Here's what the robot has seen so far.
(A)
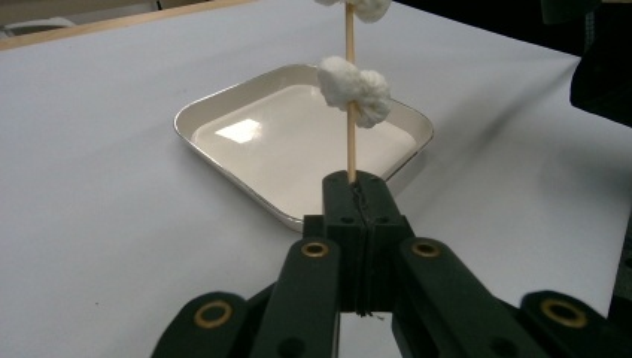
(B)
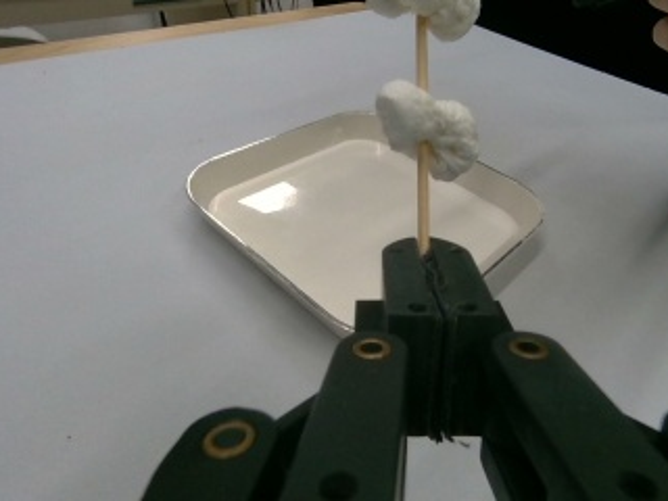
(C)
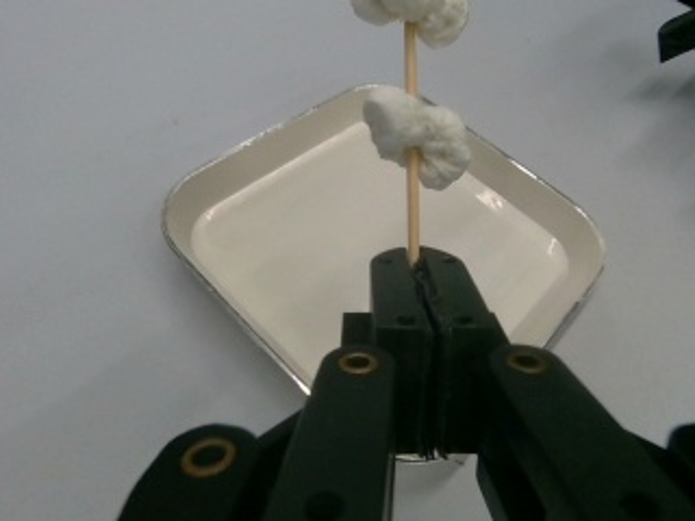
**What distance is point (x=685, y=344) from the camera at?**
About 0.201m

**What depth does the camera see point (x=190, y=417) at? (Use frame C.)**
About 0.160m

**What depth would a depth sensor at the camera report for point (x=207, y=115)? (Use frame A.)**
About 0.247m

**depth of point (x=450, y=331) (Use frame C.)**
About 0.076m

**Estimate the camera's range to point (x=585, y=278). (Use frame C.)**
About 0.200m

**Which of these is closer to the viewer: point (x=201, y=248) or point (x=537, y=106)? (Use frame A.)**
Point (x=201, y=248)

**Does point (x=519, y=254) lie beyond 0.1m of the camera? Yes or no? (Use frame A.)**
Yes

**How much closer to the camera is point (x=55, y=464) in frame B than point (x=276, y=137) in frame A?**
0.099m

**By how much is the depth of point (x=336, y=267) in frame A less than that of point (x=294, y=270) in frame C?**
0.131m

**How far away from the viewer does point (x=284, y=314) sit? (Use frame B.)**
About 0.195m

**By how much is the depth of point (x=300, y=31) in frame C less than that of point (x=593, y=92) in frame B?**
0.127m

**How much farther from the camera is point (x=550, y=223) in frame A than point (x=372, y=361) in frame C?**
0.134m

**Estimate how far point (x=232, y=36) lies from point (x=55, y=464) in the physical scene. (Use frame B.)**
About 0.423m

